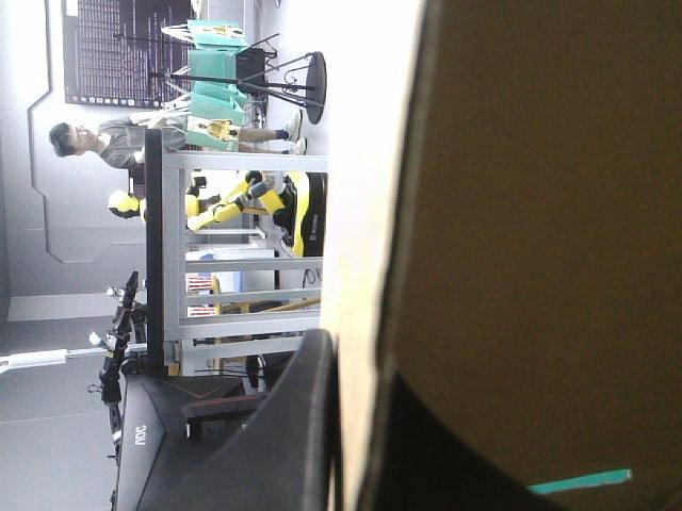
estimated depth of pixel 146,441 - 158 centimetres
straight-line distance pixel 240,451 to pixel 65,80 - 505 centimetres
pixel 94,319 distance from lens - 460 centimetres
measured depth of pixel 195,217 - 391 centimetres
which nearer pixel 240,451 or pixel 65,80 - pixel 240,451
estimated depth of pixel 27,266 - 452 centimetres
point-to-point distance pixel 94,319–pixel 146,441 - 338 centimetres
